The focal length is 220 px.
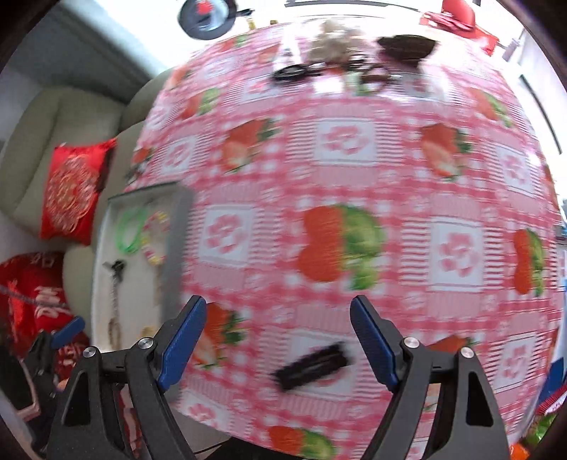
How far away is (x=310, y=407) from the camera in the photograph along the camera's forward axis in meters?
0.176

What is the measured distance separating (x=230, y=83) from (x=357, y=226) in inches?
13.40

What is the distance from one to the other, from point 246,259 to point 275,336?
3.41 inches

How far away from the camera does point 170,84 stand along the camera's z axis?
0.372 metres

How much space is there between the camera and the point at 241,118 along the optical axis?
28.2 cm

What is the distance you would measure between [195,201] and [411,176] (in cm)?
26.5

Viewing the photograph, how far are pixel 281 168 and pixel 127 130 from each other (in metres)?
0.741

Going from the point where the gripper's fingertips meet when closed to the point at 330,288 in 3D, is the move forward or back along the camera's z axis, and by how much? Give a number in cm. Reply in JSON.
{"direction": "forward", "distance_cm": 6.9}

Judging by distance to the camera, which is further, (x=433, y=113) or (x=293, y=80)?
(x=293, y=80)

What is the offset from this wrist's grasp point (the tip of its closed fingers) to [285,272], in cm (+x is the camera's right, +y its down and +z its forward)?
(0.6, -0.5, 8.6)

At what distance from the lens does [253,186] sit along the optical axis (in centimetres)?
24.8

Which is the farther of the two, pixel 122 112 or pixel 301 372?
pixel 122 112

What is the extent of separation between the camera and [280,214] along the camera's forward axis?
0.754 feet

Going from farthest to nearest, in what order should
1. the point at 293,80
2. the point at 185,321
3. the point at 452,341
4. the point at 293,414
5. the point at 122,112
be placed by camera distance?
the point at 122,112 → the point at 293,80 → the point at 293,414 → the point at 452,341 → the point at 185,321

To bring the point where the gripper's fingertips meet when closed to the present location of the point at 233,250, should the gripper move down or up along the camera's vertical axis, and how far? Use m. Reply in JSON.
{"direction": "up", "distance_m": 0.026}

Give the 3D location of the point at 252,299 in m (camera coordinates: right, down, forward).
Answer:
(-0.026, 0.061, 0.220)

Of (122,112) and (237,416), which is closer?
(237,416)

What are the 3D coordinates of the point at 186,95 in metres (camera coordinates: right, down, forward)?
(-0.194, -0.312, 0.358)

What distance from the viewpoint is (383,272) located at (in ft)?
0.607

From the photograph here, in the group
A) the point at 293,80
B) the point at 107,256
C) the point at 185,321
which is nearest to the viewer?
the point at 185,321

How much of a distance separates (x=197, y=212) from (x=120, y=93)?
3.463ft

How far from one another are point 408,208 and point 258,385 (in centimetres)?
24.4

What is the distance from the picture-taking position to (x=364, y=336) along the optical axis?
8.7 centimetres

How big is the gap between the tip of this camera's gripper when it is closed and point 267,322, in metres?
0.094

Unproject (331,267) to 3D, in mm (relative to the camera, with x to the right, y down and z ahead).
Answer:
(51, 25, 202)

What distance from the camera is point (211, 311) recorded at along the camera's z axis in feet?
0.761

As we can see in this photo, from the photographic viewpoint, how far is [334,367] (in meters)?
0.175
